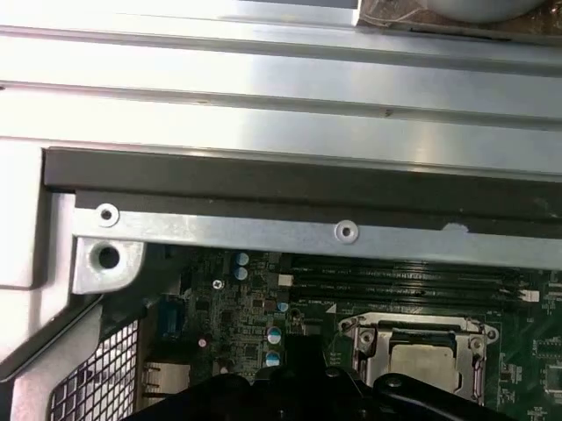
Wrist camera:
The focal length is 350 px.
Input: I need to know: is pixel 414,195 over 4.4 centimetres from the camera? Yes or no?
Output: yes
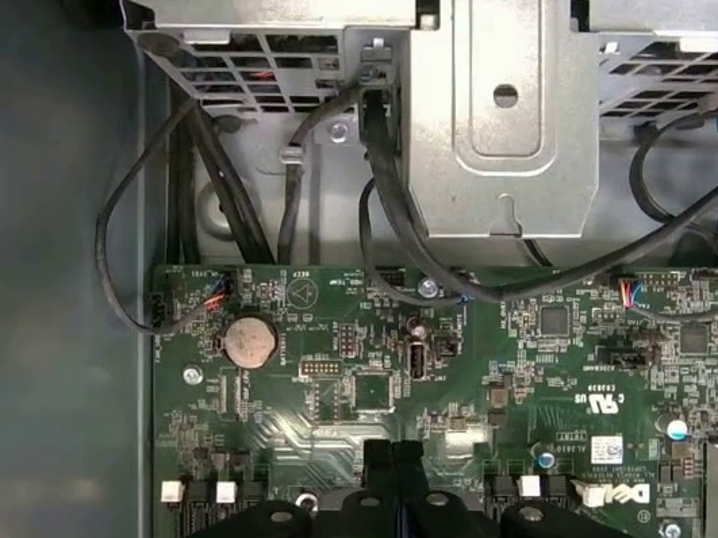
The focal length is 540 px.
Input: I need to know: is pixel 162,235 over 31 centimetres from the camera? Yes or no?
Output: no
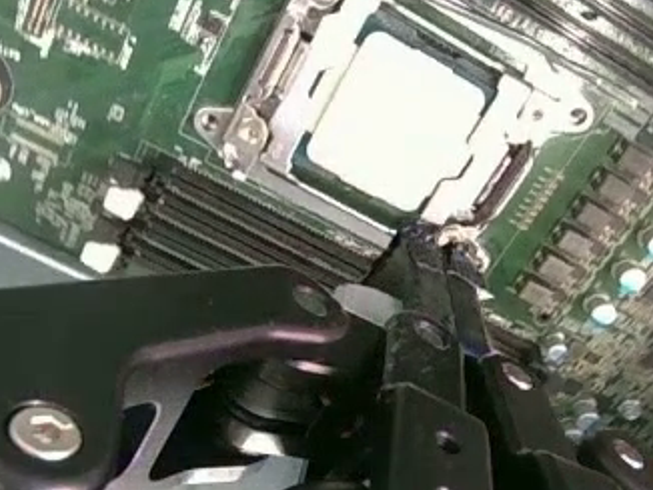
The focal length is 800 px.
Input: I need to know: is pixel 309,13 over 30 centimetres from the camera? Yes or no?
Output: no
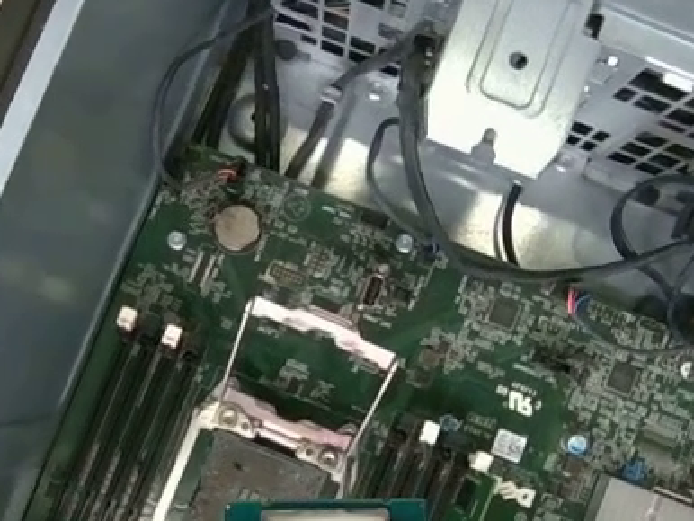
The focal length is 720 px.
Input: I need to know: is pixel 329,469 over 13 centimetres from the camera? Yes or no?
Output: yes
